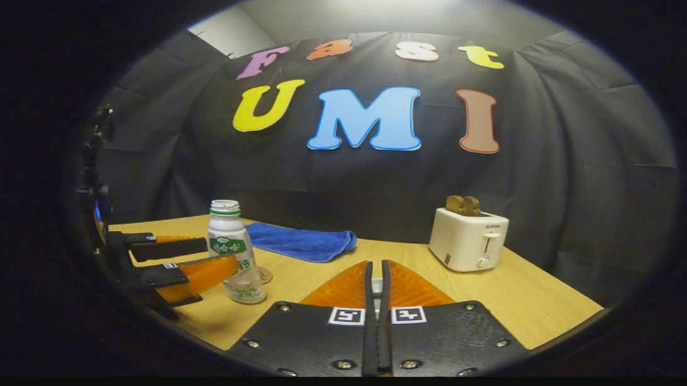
Input: I'd like the distance from the camera to point x=436, y=131.
[A] 7.7 cm
[B] 14.8 cm
[C] 28.3 cm
[D] 54.1 cm
Output: [D] 54.1 cm
Input: At what distance from the camera does point x=364, y=301 appear?
[A] 8.0 cm
[B] 3.2 cm
[C] 5.1 cm
[D] 2.0 cm
Output: [A] 8.0 cm
Input: Depth reading at point x=505, y=130?
[A] 46.0 cm
[B] 28.5 cm
Output: [A] 46.0 cm
Input: What's the straight distance from point x=422, y=200 over to point x=436, y=131?
[A] 51.7 cm
[B] 26.8 cm
Output: [B] 26.8 cm
Input: Is point x=489, y=298 more remote from the camera than point x=422, y=200?
[A] Yes
[B] No
Output: [B] No
Input: camera to point x=462, y=233 distance pls
[A] 11.5 cm
[B] 20.1 cm
[C] 35.2 cm
Output: [C] 35.2 cm
